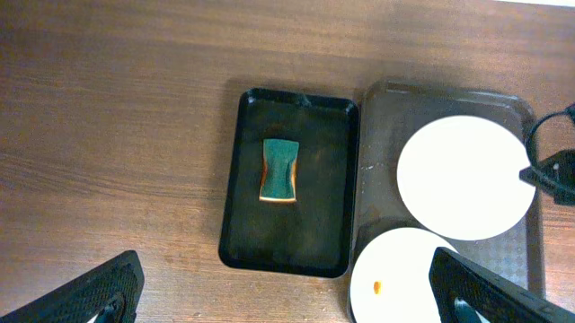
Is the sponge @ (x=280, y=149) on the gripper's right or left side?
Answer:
left
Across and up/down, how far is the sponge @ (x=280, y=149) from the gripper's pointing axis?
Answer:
left: 1.3 cm; down: 11.0 cm
